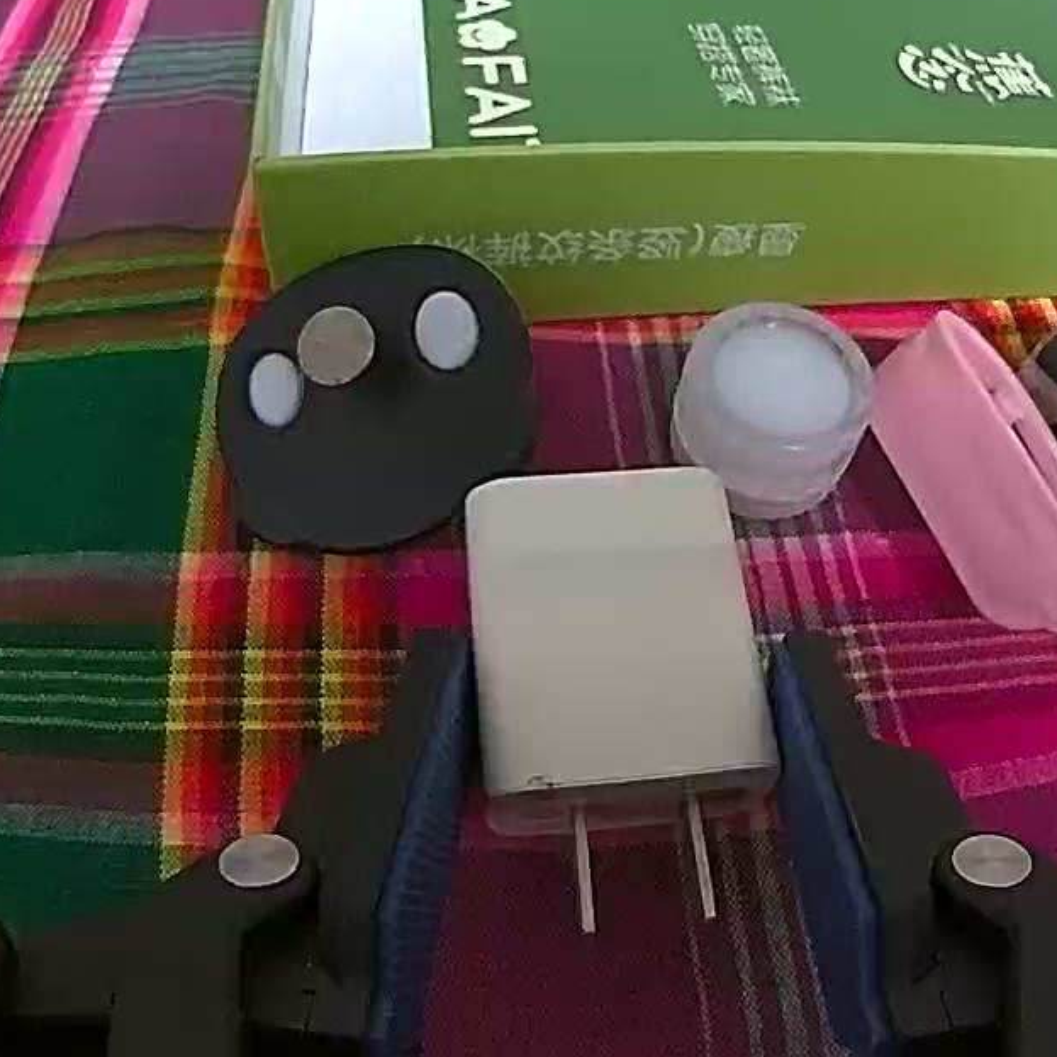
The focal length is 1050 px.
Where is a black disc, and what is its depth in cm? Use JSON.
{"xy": [379, 413], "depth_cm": 13.1}
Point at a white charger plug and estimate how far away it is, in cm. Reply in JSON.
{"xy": [616, 599], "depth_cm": 11.6}
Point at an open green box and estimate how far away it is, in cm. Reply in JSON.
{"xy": [786, 226], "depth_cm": 15.8}
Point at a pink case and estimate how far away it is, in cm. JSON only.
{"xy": [998, 480], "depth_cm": 13.1}
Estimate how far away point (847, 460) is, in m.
0.142
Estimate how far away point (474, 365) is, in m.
0.133
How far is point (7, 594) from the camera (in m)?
0.126
